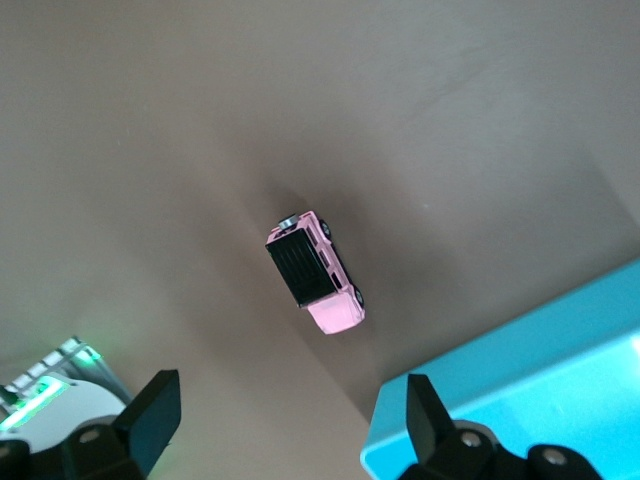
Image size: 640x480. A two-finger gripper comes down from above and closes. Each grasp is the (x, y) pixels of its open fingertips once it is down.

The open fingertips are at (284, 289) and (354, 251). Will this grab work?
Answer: Yes

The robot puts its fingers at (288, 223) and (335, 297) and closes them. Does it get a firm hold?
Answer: No

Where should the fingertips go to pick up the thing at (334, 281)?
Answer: [[283, 290], [354, 248]]

